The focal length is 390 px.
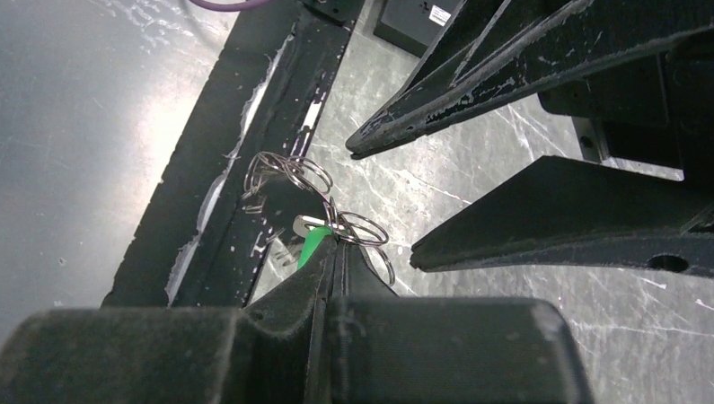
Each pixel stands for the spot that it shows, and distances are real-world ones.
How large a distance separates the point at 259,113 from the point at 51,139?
7.28 inches

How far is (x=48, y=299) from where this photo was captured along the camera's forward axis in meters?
0.32

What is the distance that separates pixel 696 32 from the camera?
0.08m

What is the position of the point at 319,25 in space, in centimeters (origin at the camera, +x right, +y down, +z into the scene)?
(-4.4, -20.3, 44.5)

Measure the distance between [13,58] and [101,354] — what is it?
44.5 cm

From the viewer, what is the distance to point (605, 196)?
0.13m

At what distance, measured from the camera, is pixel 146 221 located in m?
0.35

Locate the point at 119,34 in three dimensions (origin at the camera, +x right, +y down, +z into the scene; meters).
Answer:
(-0.233, -0.163, 0.374)

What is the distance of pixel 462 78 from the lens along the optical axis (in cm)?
11.5

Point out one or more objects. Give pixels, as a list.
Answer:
- wire rings (295, 174)
- green-headed key (313, 244)

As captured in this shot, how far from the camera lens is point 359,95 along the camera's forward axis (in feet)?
1.47

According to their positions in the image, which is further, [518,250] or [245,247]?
[245,247]

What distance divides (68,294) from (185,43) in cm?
25.9

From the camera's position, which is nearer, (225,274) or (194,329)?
(194,329)

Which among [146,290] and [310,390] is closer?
[310,390]

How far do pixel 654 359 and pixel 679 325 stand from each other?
0.07 metres

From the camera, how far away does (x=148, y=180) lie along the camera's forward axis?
1.182 ft

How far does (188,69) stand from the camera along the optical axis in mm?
389
